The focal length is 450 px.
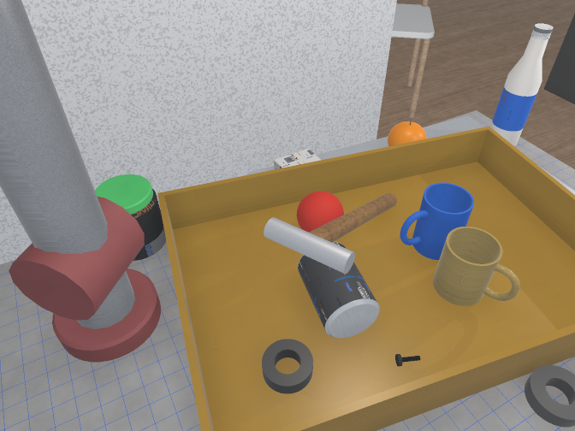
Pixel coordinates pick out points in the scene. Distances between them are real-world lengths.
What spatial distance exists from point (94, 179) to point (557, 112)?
246.5 centimetres

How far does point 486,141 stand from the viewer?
2.691 ft

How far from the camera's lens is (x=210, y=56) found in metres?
1.00

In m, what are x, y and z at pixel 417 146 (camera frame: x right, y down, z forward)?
(0.230, -0.121, 0.780)

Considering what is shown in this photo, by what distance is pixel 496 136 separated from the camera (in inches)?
31.17

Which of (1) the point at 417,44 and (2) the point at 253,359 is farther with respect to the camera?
(1) the point at 417,44

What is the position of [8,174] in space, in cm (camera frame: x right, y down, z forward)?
(-24.2, -3.5, 39.5)

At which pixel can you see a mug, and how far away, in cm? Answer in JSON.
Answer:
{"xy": [468, 276], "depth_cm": 57.0}

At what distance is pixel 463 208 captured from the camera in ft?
2.16

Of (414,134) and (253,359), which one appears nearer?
(253,359)

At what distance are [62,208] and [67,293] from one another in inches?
4.03

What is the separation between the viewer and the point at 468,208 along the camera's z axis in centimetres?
64.2

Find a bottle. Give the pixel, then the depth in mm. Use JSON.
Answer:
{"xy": [521, 87], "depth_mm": 809}

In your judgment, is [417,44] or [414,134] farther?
[417,44]

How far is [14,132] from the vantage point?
0.37 meters

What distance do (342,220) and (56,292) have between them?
1.126 ft

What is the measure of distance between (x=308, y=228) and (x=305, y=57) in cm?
60.9

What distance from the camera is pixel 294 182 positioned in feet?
2.44

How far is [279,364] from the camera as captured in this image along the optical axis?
0.55 meters
